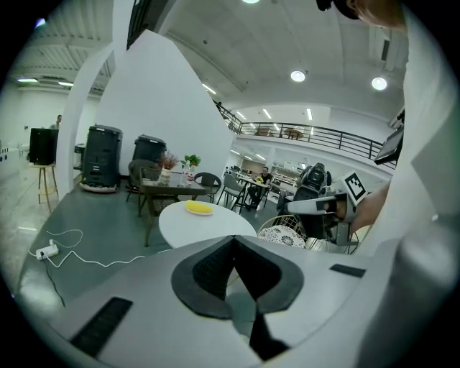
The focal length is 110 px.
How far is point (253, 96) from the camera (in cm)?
466.3
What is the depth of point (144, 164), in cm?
137.1
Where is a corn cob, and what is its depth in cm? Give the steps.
Position in the image: (200, 206)
Edge pixels: (185, 203), (211, 212)
Size in the image = sqrt((211 - 185)**2 + (212 - 203)**2) = 28 px
Actual size ~ 15.6 cm
Distance from the camera = focal length * actual size / size in the image = 110 * 15.6 / 28 = 61.3 cm
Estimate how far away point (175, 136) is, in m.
2.364
